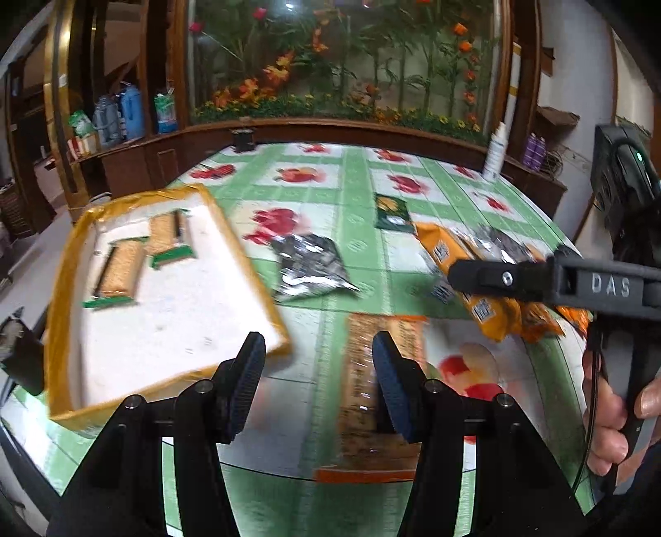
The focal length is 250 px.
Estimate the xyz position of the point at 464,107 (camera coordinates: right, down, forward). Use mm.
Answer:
(828, -928, 1046)

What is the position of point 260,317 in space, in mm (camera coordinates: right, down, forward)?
(-47, 38, 203)

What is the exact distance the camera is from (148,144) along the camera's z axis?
3.495 feet

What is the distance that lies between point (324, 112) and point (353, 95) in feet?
0.61

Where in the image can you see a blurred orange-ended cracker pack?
[380, 397]

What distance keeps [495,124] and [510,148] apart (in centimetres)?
23.0

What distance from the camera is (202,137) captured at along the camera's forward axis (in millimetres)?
1171

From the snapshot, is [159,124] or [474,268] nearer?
[474,268]

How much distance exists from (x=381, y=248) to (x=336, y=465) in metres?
0.22

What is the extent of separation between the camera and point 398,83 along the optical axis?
103.2cm

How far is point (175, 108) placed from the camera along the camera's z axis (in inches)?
41.53

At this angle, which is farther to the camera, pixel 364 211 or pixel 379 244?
pixel 364 211

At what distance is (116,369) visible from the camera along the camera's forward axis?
0.15 m

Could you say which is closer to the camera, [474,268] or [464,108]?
[474,268]

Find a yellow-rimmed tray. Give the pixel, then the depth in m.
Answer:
(244, 264), 0.207 m

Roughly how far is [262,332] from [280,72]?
4.345ft

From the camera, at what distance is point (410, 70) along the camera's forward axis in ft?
3.19

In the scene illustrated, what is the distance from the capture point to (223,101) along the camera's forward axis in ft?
3.63

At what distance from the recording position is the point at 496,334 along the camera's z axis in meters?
0.11
